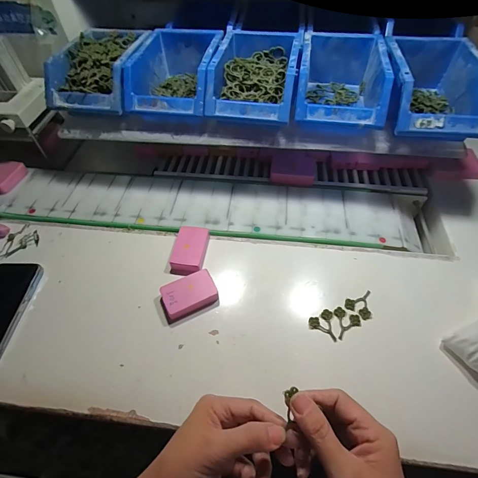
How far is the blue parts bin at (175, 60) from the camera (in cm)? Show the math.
Edges: (124, 111), (223, 32)
True size ~ 20.6 cm
Size in pixels = sqrt((223 - 124)**2 + (111 - 32)**2) = 127 px
Focal length ~ 300 px
Distance = focal length * true size / size in pixels = 300 * 20.6 / 127 = 48.7 cm
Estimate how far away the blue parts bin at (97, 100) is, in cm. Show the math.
Edges: (47, 106), (149, 30)
True size ~ 21.2 cm
Size in pixels = sqrt((149 - 47)**2 + (106 - 30)**2) = 127 px
Distance = focal length * true size / size in pixels = 300 * 21.2 / 127 = 50.1 cm
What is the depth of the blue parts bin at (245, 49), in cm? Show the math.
Edges: (206, 74), (295, 74)
True size ~ 14.1 cm
Size in pixels = 295 - 206 = 89 px
Distance = focal length * true size / size in pixels = 300 * 14.1 / 89 = 47.5 cm
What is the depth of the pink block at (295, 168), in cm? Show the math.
Edges: (270, 169), (316, 168)
True size ~ 8.2 cm
Size in pixels = sqrt((316 - 270)**2 + (169 - 168)**2) = 46 px
Distance = focal length * true size / size in pixels = 300 * 8.2 / 46 = 53.5 cm
